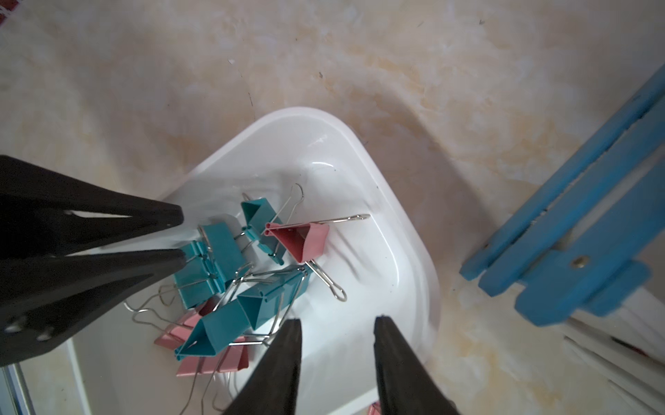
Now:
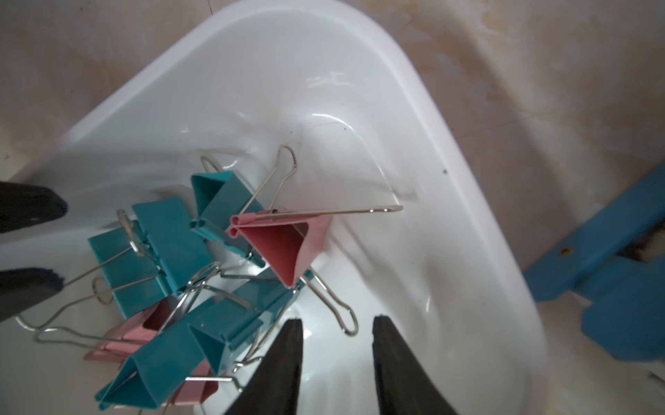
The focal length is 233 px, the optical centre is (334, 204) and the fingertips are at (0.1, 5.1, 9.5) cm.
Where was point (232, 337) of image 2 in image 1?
[267, 293]
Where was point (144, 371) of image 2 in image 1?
[209, 330]
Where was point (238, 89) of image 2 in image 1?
[270, 153]
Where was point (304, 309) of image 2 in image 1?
[311, 296]
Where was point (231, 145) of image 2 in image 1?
[262, 184]
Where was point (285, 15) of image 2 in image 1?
[295, 117]
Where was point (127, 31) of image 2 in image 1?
[197, 118]
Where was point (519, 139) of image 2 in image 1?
[451, 173]
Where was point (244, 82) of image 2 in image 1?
[274, 149]
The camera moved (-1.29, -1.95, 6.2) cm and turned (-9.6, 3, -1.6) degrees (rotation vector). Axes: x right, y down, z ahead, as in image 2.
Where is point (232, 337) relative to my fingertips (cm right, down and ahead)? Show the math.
Same point in image 1: (267, 293)
Lens distortion: small
Without the rotation = (267, 293) rotated by (9.6, -3, 1.6) degrees = (255, 250)
Parallax in y = 250 - 337 = -87 px
Pixels from centre = 250 - 204 = 46 px
Depth = (focal length * move down - pixels from centre * move ahead) / parallax = (233 * (-1.95) - 46 * 6.2) / (-87) = (-454.35 - 285.2) / (-87) = -739.55 / (-87) = 8.5 cm
Right of the camera ≈ -3.7 cm
Down from the camera ≈ 4.5 cm
Offset = (right, down, depth) - fingertips = (-3.7, 4.5, 8.5) - (0.1, 5.1, 9.5) = (-3.8, -0.6, -1.0) cm
Between the fingers? maybe
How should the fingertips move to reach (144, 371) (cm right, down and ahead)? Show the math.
Same point in image 1: (209, 330)
Lens distortion: small
Without the rotation = (209, 330) rotated by (9.6, -3, 1.6) degrees = (200, 283)
Parallax in y = 283 - 371 = -88 px
Pixels from centre = 283 - 204 = 79 px
Depth = (focal length * move down - pixels from centre * move ahead) / parallax = (233 * (-1.95) - 79 * 6.2) / (-88) = (-454.35 - 489.8) / (-88) = -944.15 / (-88) = 10.7 cm
Right of the camera ≈ -8.8 cm
Down from the camera ≈ 7.2 cm
Offset = (right, down, depth) - fingertips = (-8.8, 7.2, 10.7) - (0.1, 5.1, 9.5) = (-8.9, 2.1, 1.2) cm
Between the fingers? no
